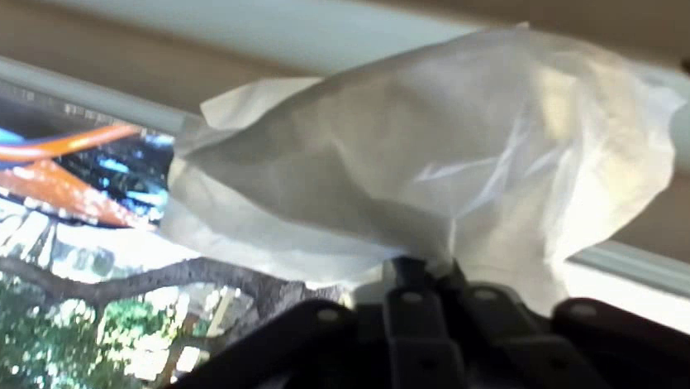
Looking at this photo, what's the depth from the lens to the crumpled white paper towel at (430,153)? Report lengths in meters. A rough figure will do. About 0.14 meters
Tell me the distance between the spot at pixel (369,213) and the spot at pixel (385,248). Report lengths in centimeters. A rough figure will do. About 1 centimeter
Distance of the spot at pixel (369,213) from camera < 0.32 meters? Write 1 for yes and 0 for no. 1
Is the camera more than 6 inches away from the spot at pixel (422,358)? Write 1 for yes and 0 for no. 0
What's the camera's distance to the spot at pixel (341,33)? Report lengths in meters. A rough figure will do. About 0.32 meters
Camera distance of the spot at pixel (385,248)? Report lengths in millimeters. About 149 millimeters
